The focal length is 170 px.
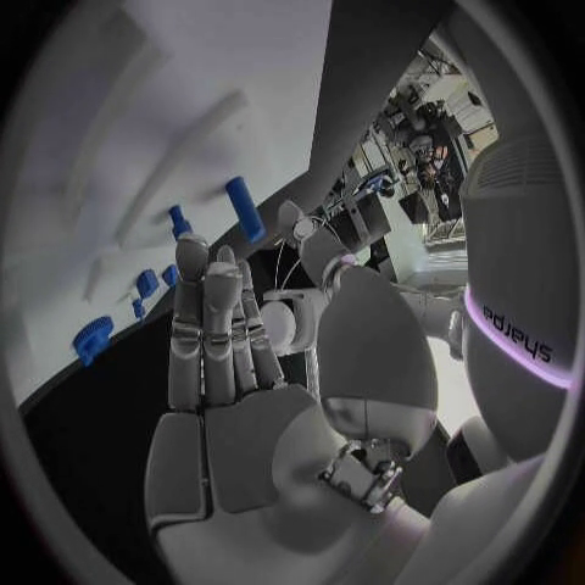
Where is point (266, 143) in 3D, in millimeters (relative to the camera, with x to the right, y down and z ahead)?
(-16, -88, 102)

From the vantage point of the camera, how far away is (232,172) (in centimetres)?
10.8

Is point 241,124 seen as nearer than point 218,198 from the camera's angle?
Yes

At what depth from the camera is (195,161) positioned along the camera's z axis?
0.073 metres

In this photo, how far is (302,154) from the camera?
0.494ft

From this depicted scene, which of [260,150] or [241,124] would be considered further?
[260,150]

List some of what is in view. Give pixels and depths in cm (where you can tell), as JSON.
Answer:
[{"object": "blue peg", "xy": [245, 207], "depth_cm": 11.5}, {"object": "gear", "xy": [92, 336]}]

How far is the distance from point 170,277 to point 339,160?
0.945 feet

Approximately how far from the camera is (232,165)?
0.100 metres

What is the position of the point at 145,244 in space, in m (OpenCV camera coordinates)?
(-0.112, -0.030, 0.098)

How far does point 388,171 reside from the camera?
1016 mm

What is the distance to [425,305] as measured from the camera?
13.26 inches

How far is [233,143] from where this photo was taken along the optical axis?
3.21 inches

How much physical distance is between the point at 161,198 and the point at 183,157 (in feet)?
0.086

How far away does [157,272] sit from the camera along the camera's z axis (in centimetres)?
15.4

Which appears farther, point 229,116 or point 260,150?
point 260,150

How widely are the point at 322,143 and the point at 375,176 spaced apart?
1.266 meters

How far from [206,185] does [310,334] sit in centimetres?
27.4
